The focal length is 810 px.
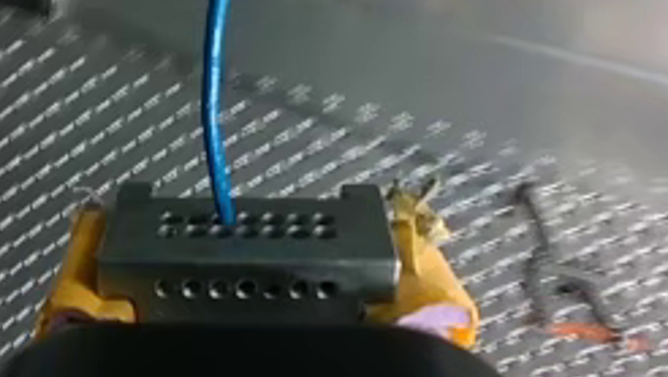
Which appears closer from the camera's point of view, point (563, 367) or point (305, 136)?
point (305, 136)

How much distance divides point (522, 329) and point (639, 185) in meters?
0.10

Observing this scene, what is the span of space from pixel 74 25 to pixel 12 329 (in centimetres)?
21.3

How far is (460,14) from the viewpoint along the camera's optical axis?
0.44m

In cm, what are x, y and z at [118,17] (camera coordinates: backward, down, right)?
(-45.3, -9.7, -12.2)

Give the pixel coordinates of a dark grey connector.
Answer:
(243,226)

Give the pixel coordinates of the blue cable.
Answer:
(218,61)

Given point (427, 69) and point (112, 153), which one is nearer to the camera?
point (427, 69)

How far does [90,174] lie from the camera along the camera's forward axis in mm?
487

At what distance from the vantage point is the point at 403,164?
1.528 feet

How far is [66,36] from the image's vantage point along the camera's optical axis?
45.9 centimetres

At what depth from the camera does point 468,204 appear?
1.541 ft

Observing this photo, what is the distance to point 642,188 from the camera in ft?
1.50

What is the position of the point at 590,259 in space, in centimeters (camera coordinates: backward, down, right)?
(-47.3, 3.9, 14.2)

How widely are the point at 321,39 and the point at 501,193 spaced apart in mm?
132

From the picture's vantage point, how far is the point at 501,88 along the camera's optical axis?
0.45 metres

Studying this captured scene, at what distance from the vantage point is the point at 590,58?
1.437 feet

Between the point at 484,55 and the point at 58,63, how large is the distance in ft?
0.79
